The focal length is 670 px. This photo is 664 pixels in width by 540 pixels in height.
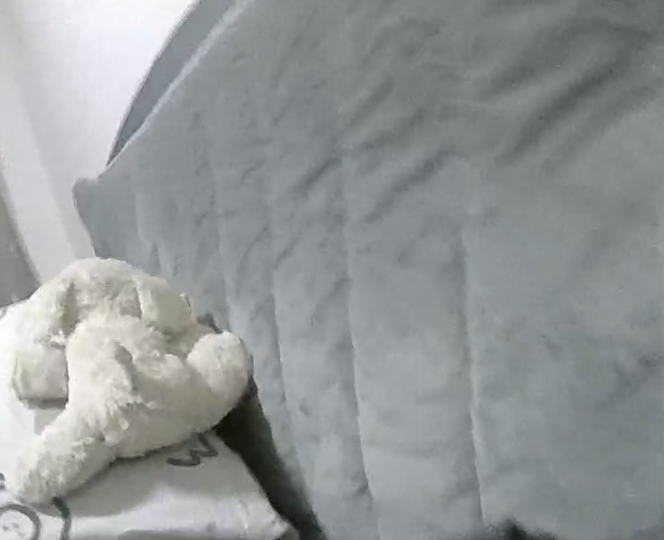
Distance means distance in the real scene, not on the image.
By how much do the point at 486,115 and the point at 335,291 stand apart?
211 millimetres

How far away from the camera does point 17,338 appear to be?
0.702 meters

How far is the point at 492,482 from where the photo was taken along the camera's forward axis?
14.24 inches

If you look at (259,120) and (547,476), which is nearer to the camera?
(547,476)

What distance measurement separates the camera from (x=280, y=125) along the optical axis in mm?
598

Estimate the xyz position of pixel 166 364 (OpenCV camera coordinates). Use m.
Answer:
(-0.162, 0.090, 0.641)

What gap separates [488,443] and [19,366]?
53.2 centimetres

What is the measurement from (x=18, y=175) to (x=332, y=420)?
2.307 meters

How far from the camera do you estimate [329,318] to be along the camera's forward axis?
1.768 ft

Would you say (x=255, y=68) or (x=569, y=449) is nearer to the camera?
(x=569, y=449)

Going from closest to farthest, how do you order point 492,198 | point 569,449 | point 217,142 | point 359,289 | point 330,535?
point 569,449, point 492,198, point 359,289, point 330,535, point 217,142

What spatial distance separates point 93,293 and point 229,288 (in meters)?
0.154

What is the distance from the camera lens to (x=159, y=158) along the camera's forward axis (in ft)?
3.143

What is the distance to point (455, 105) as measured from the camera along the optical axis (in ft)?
1.283

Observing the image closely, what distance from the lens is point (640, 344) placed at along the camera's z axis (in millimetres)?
274

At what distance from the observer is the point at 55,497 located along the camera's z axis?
1.858 ft

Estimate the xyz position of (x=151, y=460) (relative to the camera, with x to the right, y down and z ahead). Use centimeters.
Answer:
(-17.7, 18.2, 62.1)

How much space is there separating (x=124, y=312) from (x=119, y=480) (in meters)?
0.202

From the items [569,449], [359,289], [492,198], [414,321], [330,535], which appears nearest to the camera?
[569,449]

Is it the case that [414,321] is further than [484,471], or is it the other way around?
[414,321]

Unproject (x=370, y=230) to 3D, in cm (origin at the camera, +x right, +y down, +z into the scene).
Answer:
(2.7, -2.9, 48.4)

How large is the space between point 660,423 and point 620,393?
0.026 meters

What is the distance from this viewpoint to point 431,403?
0.419 metres
